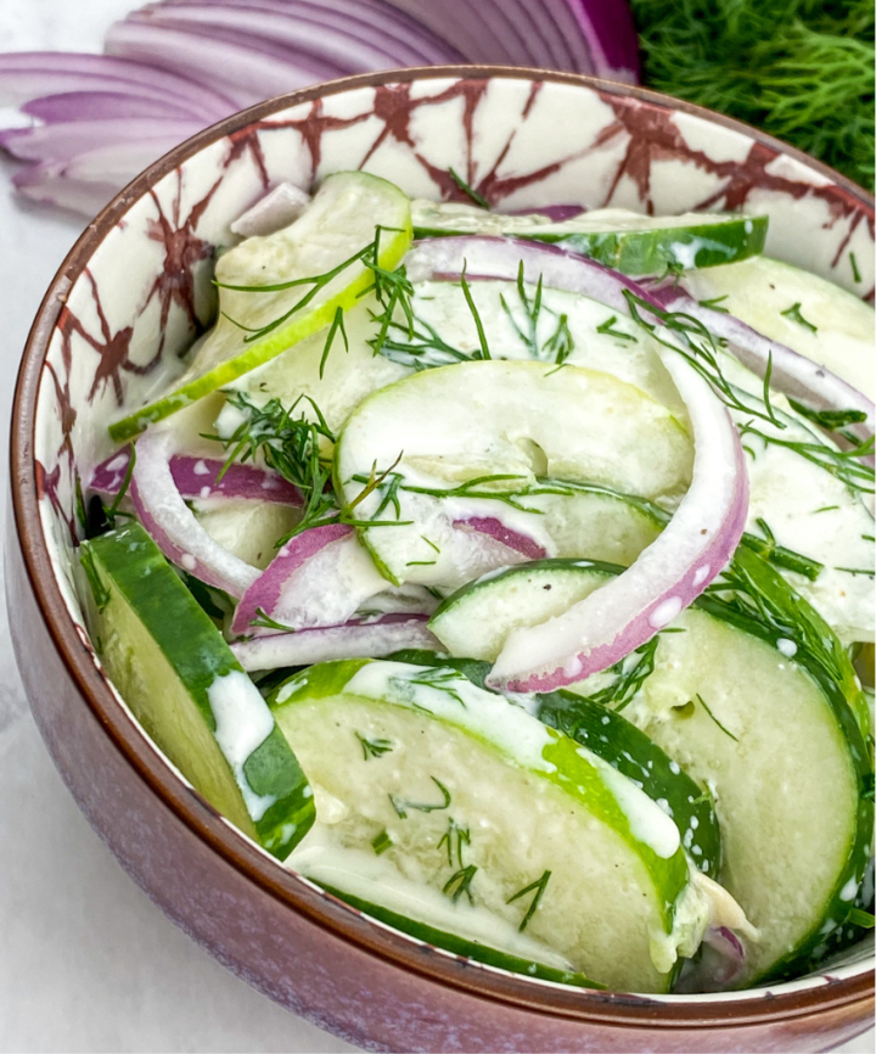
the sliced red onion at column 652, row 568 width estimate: 0.7 cm.
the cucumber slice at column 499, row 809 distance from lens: 17.3 cm.
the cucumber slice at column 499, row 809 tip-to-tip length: 4.7 cm.
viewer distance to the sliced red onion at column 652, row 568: 18.1 cm.
